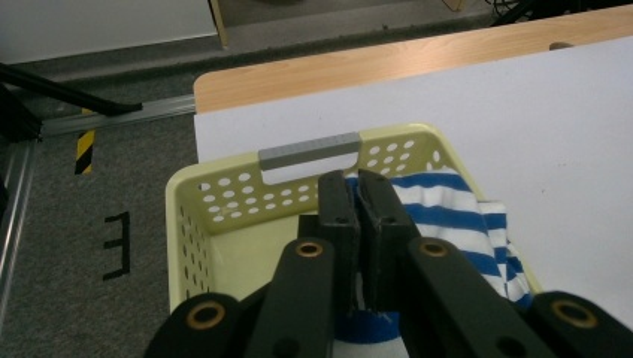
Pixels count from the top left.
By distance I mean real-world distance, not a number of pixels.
How much is the distance from point 423,151 to point 608,237?
Answer:
20.1 centimetres.
Can you tell if point 254,20 is closer to the camera than point 608,237? True or false?
Answer:
False.
Pick the farther one: point 67,30 or point 269,64.
Answer:
Point 67,30.
What's the range from the camera to point 423,151?
Answer:
27.4 centimetres.
Point 593,267 is how far from the camera?
Answer:
28.6 centimetres.
Work out how far point 126,82 is from the camera's viewpoint.
Answer:
126.5 centimetres.
